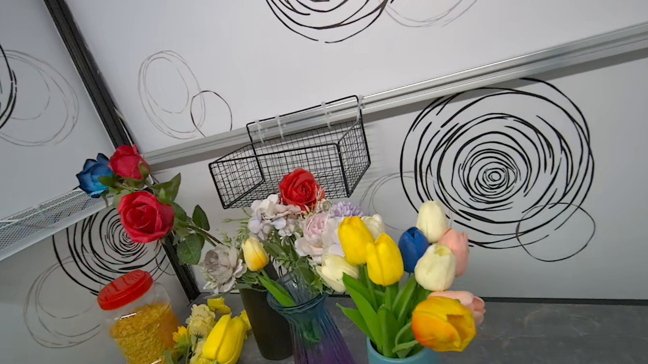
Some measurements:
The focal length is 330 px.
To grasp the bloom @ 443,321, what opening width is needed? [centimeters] 3.8 cm wide.
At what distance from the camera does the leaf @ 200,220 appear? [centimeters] That's 51.4 cm.
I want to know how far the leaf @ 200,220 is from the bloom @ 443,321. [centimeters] About 42.1 cm, straight-line.
